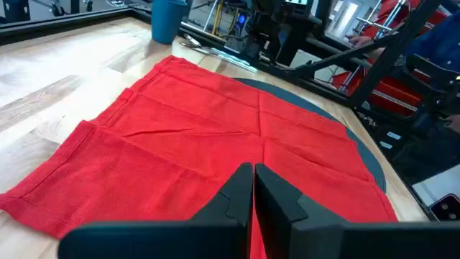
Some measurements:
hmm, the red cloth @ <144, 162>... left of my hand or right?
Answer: Left
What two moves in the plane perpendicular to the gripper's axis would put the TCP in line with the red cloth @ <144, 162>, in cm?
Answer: 10.6 cm to the left, 6.3 cm down
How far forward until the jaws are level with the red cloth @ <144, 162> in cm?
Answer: 13.1 cm
